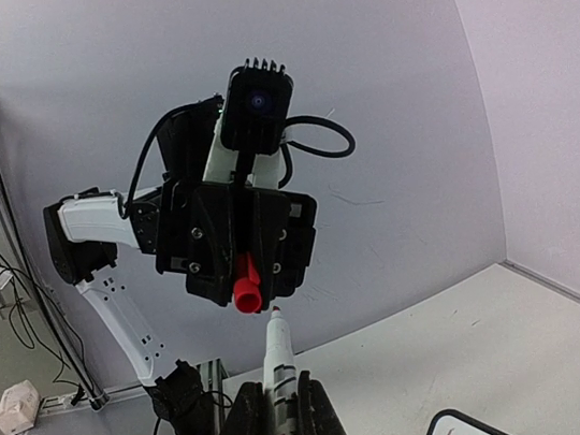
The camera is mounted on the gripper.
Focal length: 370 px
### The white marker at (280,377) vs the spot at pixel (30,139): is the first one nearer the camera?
Yes

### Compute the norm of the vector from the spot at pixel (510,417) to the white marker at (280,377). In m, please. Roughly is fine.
~0.52 m

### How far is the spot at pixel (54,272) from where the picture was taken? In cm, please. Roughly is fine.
~65 cm

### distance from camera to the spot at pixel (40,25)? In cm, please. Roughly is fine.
~54 cm

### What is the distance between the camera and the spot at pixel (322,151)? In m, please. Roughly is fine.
~0.70 m

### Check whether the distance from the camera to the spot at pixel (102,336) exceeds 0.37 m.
Yes

